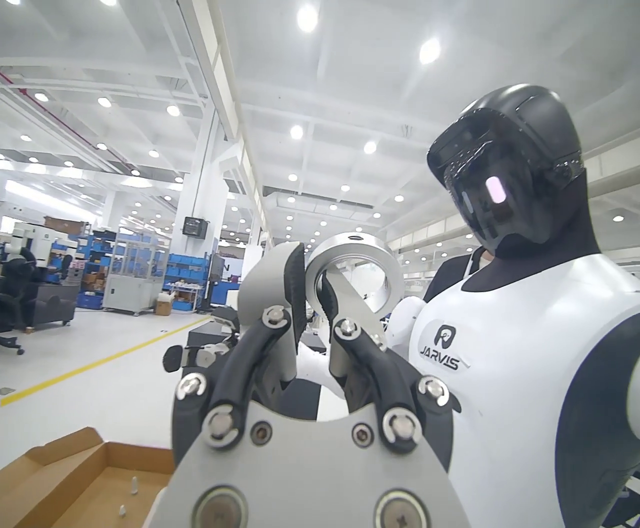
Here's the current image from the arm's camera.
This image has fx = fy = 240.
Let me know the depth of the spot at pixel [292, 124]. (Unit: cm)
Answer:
roughly 635.5 cm
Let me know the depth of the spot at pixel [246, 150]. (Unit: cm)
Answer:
roughly 755.0 cm
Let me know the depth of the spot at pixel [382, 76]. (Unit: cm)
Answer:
roughly 482.2 cm
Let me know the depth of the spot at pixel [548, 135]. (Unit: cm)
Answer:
roughly 26.5 cm
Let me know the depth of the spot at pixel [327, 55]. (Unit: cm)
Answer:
roughly 457.8 cm
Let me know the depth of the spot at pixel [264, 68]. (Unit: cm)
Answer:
roughly 501.0 cm
